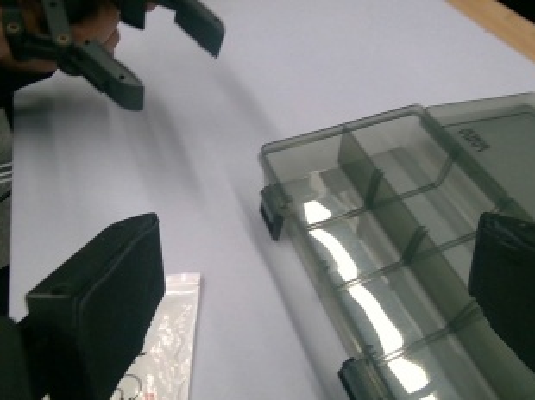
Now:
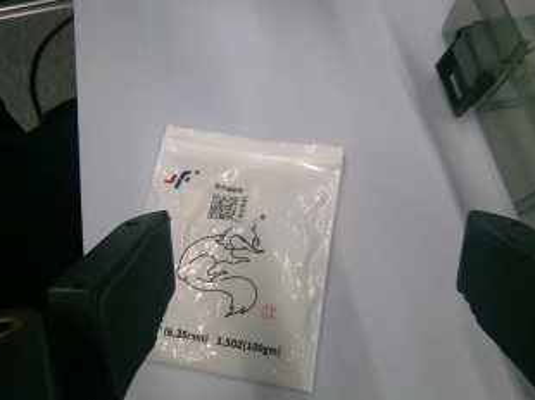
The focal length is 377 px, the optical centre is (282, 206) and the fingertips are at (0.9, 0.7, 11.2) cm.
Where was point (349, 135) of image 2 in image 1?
[205, 264]
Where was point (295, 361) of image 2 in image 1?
out of view
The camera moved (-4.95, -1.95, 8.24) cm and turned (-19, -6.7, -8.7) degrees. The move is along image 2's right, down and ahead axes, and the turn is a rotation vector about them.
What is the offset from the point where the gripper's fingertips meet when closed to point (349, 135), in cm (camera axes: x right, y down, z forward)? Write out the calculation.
Same point in image 1: (205, 264)
Lens distortion: small
Without the rotation = (205, 264) rotated by (19, 6.7, 8.7) degrees = (252, 129)
Shift in x = 252 - 349 = -97 px
Pixels from centre = 252 - 282 = -30 px
Depth = (focal length * move right - pixels from centre * move ahead) / shift = (377 * (-4.95) - (-30) * 8.24) / (-97) = (-1866.15 - (-247.2)) / (-97) = -1618.95 / (-97) = 16.7 cm
Right of the camera = (x - centre x) * depth / focal length = (349 - 282) * 16.7 / 377 = 3.0 cm
Down from the camera = (y - centre y) * depth / focal length = (135 - 206) * 16.7 / 377 = -3.1 cm
Offset = (right, down, depth) - fingertips = (3.0, -3.1, 16.7) - (0.9, 0.7, 11.2) = (2.1, -3.8, 5.5) cm
Between the fingers? no
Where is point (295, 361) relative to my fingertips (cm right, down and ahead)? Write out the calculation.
Same point in image 1: out of view, so can't triangulate
Estimated depth: about 13.7 cm
Right of the camera = (x - centre x) * depth / focal length = (295 - 282) * 13.7 / 377 = 0.5 cm
Down from the camera = (y - centre y) * depth / focal length = (361 - 206) * 13.7 / 377 = 5.6 cm
Offset = (right, down, depth) - fingertips = (0.5, 5.6, 13.7) - (0.9, 0.7, 11.2) = (-0.4, 4.9, 2.5) cm
Between the fingers? no
